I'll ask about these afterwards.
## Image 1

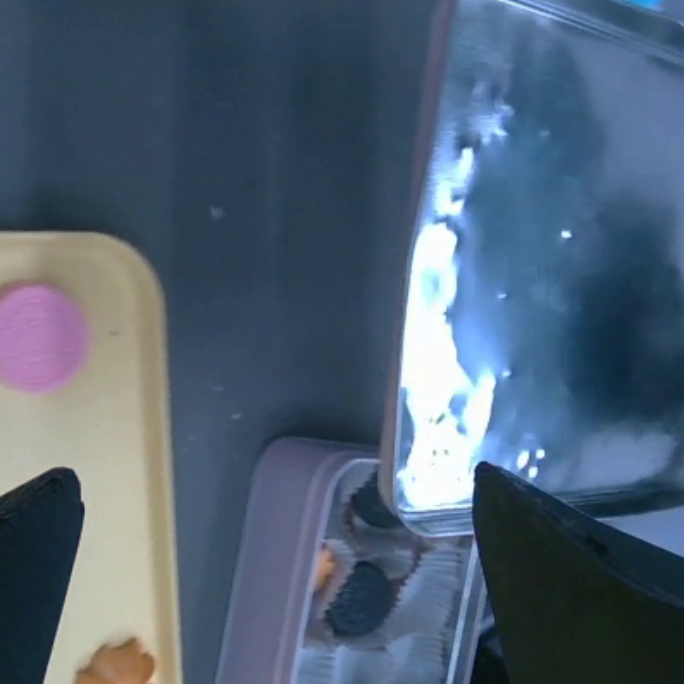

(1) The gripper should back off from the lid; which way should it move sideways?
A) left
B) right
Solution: A
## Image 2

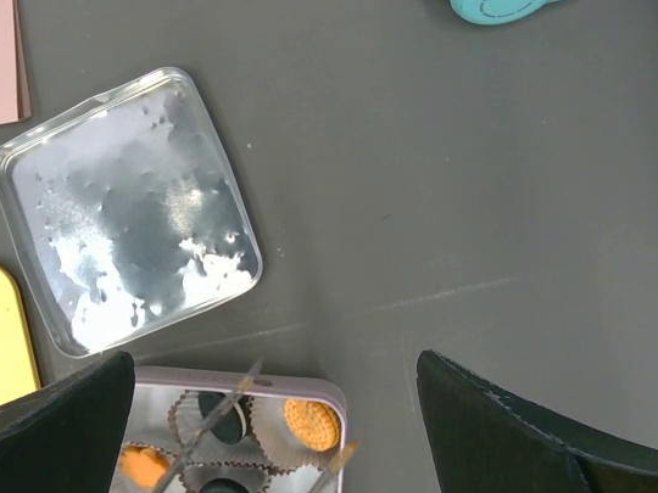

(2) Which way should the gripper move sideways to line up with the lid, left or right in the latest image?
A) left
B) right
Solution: A
